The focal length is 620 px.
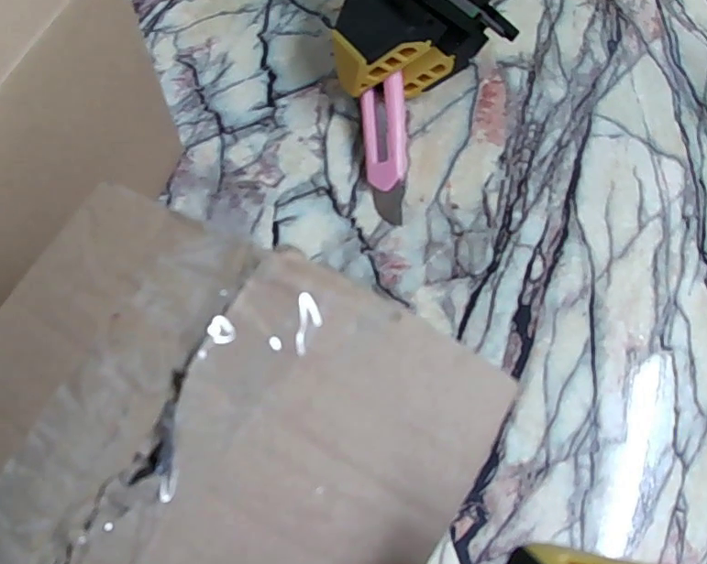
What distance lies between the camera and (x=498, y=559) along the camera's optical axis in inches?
10.50

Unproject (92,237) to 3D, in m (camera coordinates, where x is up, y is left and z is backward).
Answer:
(0.012, 0.070, -0.154)

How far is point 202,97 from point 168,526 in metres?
0.343

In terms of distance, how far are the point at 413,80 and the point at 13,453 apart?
307mm

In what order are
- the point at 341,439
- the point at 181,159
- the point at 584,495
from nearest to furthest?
1. the point at 341,439
2. the point at 584,495
3. the point at 181,159

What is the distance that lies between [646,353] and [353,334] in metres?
0.240

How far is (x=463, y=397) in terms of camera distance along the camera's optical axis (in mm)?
134

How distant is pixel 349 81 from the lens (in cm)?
35.2

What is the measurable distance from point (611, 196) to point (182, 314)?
30.3 centimetres

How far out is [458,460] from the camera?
127 mm

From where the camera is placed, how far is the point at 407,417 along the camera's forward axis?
13.1 cm

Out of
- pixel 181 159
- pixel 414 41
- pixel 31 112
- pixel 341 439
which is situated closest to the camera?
pixel 341 439

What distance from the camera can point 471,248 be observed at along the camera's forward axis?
0.342m

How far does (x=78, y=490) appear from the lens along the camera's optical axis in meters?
0.122

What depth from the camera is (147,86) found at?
30.7cm

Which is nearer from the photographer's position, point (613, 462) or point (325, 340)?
point (325, 340)

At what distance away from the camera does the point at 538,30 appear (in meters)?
0.426

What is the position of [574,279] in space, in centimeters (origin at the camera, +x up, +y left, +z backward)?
(0.1, -12.7, -33.1)

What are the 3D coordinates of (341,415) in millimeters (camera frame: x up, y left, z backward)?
(-29, 2, -131)

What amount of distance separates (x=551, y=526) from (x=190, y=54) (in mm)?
394

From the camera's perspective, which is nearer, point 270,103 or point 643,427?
point 643,427

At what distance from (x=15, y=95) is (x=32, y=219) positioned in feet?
0.191

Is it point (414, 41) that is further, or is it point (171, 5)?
point (171, 5)
